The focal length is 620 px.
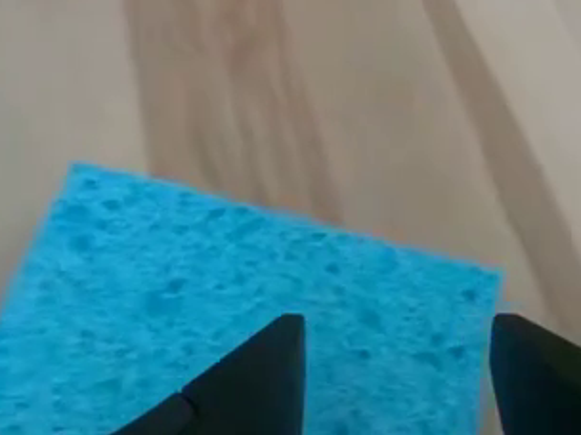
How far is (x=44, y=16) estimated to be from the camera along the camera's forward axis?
0.593 ft

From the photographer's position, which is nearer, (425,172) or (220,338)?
(220,338)

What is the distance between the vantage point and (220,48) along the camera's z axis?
7.00 inches

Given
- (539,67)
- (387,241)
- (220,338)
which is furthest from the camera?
(539,67)

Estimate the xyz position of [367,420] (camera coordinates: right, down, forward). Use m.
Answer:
(0.016, 0.042, 0.124)

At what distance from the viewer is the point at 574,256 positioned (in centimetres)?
15.3

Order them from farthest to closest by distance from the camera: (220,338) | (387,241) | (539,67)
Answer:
(539,67) > (387,241) > (220,338)

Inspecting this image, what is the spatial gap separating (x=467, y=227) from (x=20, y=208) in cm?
11.0

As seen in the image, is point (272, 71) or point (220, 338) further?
point (272, 71)

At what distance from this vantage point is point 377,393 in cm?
12.7

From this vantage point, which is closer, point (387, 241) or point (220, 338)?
point (220, 338)

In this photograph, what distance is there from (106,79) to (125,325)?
0.242 feet

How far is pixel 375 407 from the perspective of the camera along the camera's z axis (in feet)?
0.412

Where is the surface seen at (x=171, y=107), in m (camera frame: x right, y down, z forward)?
(-0.031, -0.029, 0.169)

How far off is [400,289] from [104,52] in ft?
0.344

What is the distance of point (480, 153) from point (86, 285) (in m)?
0.105

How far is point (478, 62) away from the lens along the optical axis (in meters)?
0.179

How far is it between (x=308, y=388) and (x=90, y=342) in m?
0.045

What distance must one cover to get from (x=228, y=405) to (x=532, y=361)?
0.043 meters

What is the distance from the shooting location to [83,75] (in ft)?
0.566

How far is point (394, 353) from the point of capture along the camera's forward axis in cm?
13.0

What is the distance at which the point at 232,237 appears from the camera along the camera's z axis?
14.0 cm

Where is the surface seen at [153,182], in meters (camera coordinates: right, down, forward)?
(-0.031, -0.008, 0.146)
